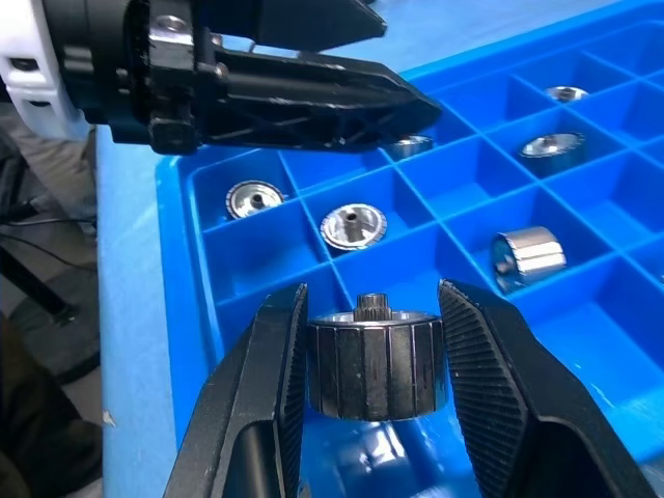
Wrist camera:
Range to the ribbed roller at <372, 364>, in cm? Tell me briefly.

It's about 8.9 cm away.

Which of the two, the point at <247, 142> or the point at <76, 48>, is further from the camera? Tell me briefly.

The point at <247, 142> is deeper.

please estimate depth for the point at <220, 188>
In cm, please. Tell me briefly.

Depth: 23.8 cm.

Could you figure out which of the point at <99, 178> and the point at <182, 329> is farther away? Tell me briefly.

The point at <99, 178> is deeper.

What is the distance between the camera and the point at <201, 181>, in cm? Tell me briefly.

Close to 23.3 cm.

